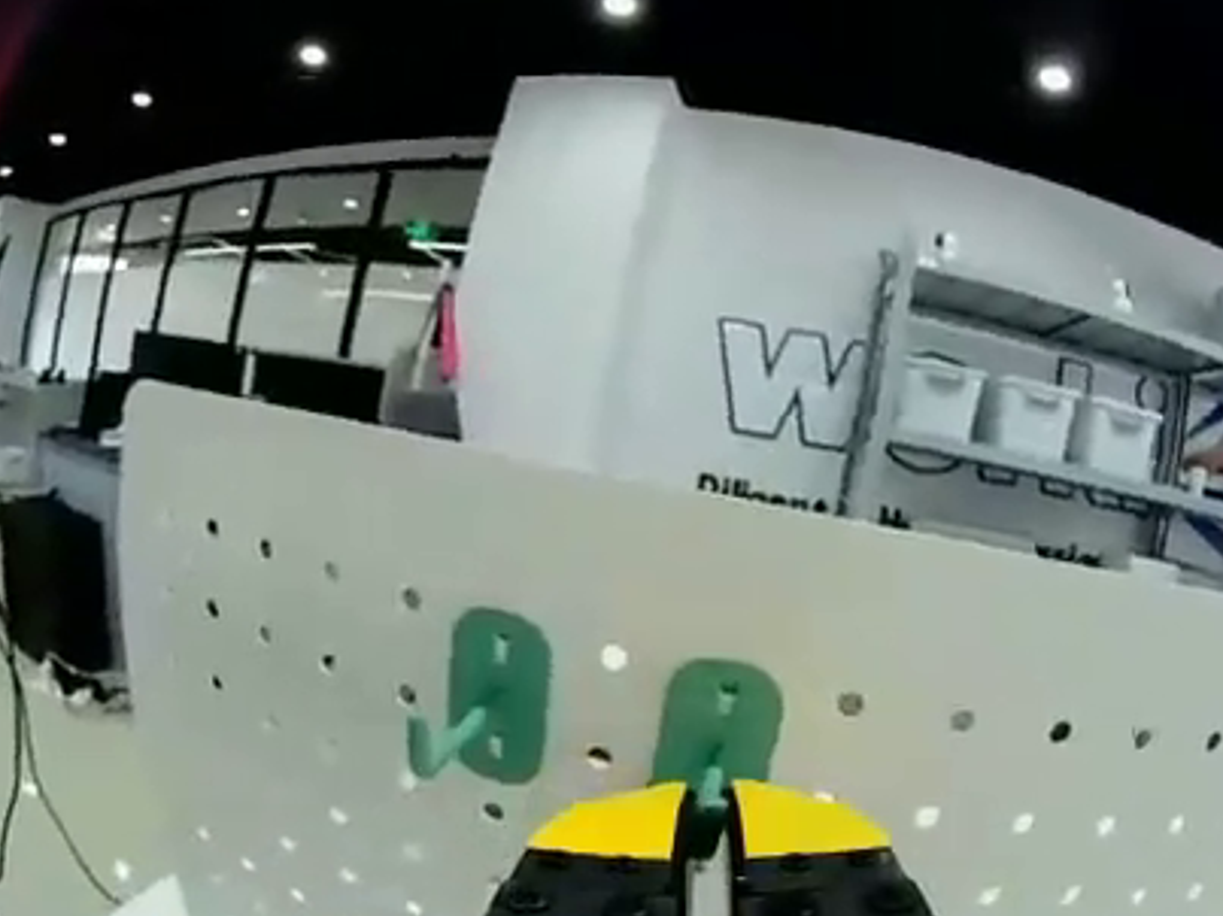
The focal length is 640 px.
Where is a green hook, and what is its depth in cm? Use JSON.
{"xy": [717, 729], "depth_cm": 13.2}
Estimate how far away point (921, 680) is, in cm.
12.7
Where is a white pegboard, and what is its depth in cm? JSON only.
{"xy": [1094, 768], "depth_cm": 12.3}
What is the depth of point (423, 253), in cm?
310.0
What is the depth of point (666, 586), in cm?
13.2
